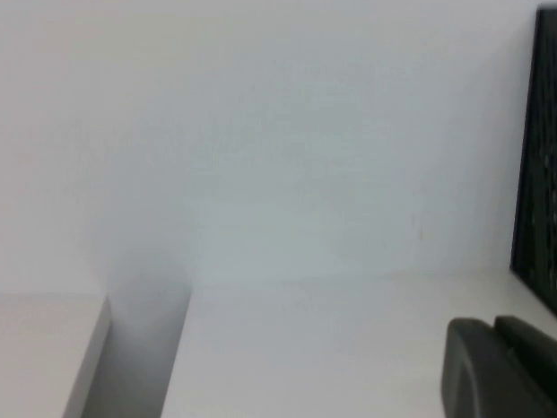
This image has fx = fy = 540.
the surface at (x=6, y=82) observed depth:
52.4 centimeters
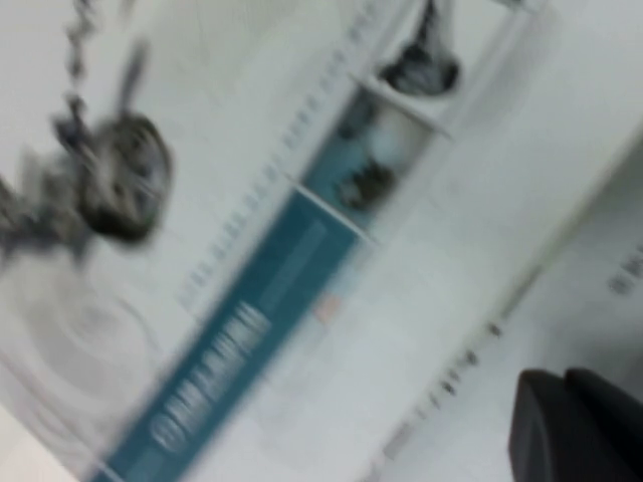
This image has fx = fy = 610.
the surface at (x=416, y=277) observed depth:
13.9 centimeters
